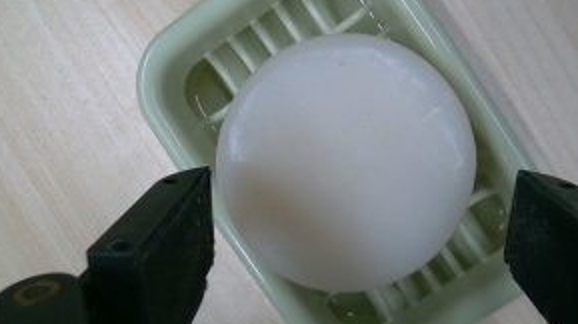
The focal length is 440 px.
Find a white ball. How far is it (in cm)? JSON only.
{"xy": [345, 165], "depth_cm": 10.1}
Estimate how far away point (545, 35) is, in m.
0.144
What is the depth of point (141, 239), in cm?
6.8
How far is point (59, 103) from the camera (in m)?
0.161
